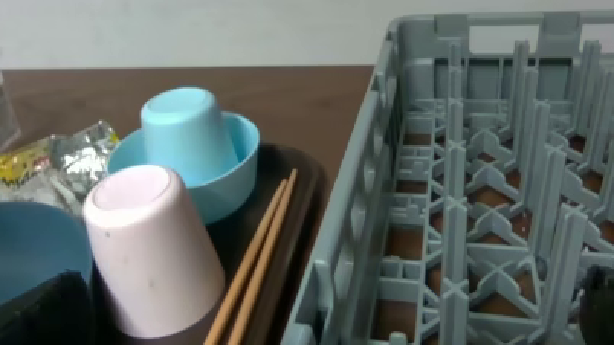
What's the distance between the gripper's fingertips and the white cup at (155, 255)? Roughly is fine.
About 8 inches.
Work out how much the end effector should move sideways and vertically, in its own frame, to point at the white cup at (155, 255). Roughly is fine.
Left: 4 inches; down: 4 inches.
